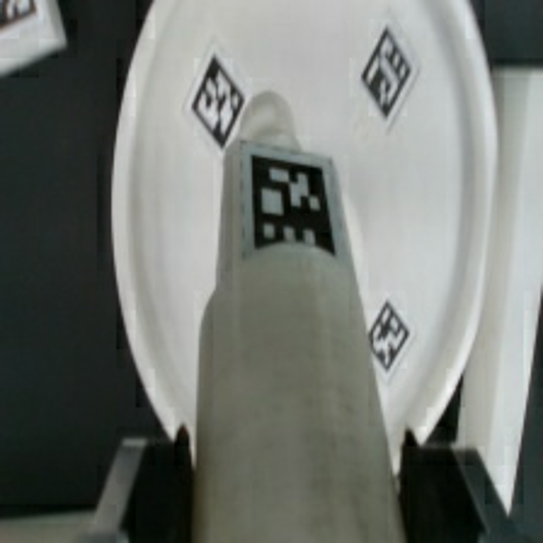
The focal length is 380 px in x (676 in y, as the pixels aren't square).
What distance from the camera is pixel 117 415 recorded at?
0.736 ft

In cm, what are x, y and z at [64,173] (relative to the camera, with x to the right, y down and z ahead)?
(-10.9, -2.7, 19.8)

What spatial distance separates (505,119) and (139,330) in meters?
0.207

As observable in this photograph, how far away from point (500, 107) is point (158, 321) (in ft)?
0.653

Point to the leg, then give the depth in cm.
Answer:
(292, 364), 7.4 cm

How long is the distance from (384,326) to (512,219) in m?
0.076

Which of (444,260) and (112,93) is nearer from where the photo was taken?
(112,93)

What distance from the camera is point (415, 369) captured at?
23.9 cm

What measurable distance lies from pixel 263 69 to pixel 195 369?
102mm

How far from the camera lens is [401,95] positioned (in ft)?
0.681

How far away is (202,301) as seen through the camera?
215 millimetres

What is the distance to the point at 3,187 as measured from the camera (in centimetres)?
19.5

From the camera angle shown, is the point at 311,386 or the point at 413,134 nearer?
the point at 311,386

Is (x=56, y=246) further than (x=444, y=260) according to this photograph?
No

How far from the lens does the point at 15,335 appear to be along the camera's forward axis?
209 mm

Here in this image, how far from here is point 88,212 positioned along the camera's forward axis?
20.3 centimetres

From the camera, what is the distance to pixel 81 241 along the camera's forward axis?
0.205 metres

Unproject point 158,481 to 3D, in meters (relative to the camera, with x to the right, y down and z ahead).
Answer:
(-0.023, 0.024, 0.077)

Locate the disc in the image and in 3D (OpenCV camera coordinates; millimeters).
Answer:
(170, 146), at (-54, -35, 197)
